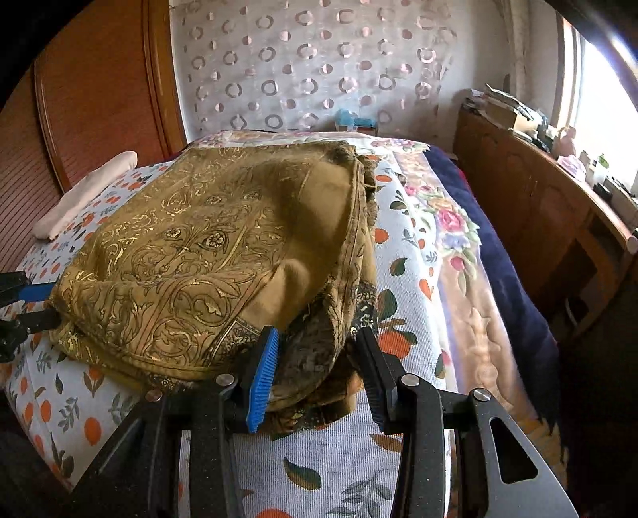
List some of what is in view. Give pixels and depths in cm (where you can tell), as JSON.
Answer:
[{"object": "wooden cabinet", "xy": [530, 207]}, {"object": "circle-patterned curtain", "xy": [311, 68], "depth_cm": 138.9}, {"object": "olive cloth", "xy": [207, 255], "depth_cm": 16.6}]

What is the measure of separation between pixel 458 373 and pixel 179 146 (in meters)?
2.40

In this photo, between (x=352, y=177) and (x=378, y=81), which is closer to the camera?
(x=352, y=177)

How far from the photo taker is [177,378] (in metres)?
0.10

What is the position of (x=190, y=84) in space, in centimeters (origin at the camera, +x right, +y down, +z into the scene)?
(-108.9, -159.3, 143.9)

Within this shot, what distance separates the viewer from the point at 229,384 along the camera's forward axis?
0.243 ft

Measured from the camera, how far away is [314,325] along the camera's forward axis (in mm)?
117

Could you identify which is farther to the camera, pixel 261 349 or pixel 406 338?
pixel 406 338

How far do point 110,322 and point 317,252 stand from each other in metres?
0.14

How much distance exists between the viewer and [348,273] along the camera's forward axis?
5.30 inches

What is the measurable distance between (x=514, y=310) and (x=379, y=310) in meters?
0.49

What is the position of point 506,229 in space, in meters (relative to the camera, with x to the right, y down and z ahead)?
(1.028, -0.234, 1.055)

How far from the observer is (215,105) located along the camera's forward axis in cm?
161.5

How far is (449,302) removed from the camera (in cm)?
46.5

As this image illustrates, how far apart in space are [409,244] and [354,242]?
0.06m

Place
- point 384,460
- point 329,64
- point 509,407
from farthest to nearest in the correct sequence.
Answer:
point 329,64 > point 509,407 > point 384,460

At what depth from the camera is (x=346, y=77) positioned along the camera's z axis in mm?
1429

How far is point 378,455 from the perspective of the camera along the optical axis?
93mm
